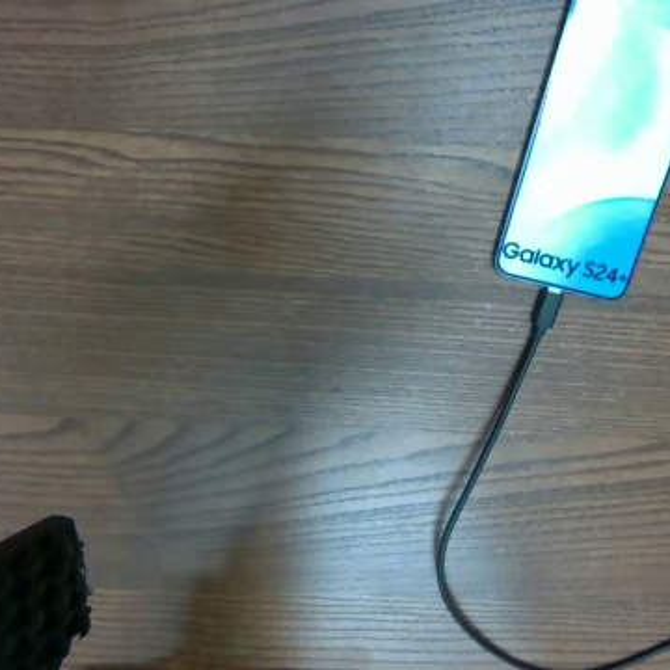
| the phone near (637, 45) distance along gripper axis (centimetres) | 25.5 |
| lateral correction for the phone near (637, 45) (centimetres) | right by 12.8 |
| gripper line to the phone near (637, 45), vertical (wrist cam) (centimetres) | up by 7.1 |
